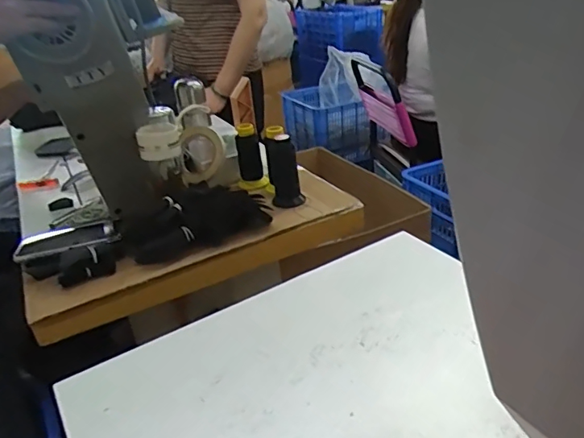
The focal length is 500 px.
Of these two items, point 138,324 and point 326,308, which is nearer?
point 326,308

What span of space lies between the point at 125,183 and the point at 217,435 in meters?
0.474

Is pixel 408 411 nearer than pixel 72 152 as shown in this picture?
Yes

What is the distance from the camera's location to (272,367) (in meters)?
0.563

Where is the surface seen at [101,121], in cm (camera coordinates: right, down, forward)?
(-28.2, -14.6, 76.3)

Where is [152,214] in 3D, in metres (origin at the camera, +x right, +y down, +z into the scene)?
(-0.215, -0.007, 0.788)

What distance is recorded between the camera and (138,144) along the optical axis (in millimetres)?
771

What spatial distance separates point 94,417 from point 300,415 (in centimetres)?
21.3

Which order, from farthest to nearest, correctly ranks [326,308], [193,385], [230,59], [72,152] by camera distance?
[230,59]
[72,152]
[326,308]
[193,385]

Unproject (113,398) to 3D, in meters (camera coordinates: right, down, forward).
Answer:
(-0.191, 0.192, 0.549)

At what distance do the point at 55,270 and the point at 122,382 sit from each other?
0.869 feet

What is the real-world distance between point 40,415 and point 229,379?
0.355 meters

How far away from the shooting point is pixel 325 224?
0.860m

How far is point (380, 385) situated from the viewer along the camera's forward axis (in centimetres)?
52.8

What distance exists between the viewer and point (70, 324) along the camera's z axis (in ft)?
2.273

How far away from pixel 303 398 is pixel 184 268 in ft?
1.011

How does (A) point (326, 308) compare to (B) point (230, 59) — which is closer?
(A) point (326, 308)

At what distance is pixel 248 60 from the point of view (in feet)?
4.621

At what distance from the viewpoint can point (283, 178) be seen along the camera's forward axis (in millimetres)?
881

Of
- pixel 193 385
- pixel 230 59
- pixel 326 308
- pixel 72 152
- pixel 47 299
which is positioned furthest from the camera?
pixel 230 59

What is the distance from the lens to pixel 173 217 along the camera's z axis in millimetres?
759

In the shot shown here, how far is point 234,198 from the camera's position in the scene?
796 millimetres

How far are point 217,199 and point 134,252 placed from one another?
0.483ft
